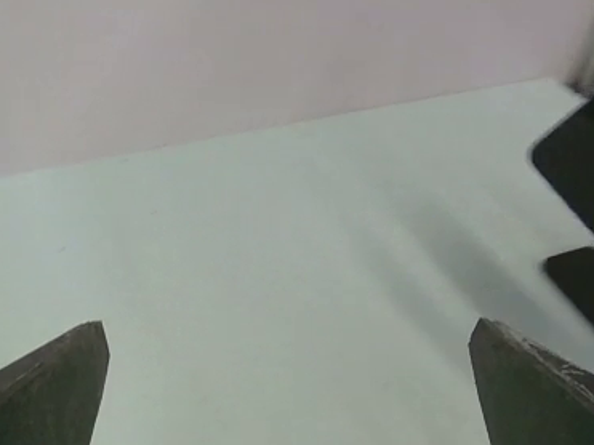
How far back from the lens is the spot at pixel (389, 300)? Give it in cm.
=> 56.6 cm
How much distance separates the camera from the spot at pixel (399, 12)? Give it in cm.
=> 72.1 cm
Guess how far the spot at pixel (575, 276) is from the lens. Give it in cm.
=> 60.8 cm
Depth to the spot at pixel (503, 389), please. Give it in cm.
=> 12.4 cm
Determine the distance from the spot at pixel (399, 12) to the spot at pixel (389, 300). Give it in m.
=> 0.349 m
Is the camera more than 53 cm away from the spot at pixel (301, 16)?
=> Yes
